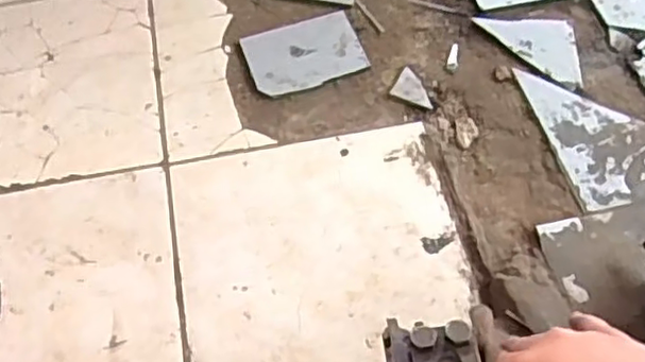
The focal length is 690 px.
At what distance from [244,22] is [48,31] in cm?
32.6

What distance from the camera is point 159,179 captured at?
998mm

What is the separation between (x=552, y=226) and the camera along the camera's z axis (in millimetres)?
956

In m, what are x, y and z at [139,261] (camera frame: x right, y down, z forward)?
(-0.253, 0.112, 0.945)

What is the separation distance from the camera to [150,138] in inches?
40.61

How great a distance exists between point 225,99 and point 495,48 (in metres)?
0.433

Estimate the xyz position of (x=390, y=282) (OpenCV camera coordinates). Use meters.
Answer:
(0.090, 0.136, 0.937)

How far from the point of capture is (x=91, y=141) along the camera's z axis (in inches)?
40.43

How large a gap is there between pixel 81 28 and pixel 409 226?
2.049 feet

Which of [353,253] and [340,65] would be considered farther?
[340,65]

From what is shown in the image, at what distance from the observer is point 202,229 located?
967mm

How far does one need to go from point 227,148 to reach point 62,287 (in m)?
0.303

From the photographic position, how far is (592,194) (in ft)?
3.198

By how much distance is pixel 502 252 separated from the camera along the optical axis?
37.24 inches

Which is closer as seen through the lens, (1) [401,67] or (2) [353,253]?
(2) [353,253]

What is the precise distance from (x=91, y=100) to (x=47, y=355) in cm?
39.6

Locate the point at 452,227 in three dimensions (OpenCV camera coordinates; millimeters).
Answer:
(177, 64, 965)

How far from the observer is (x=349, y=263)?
0.947m

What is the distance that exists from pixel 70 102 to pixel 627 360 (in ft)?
2.918

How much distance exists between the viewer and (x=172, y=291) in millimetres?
930
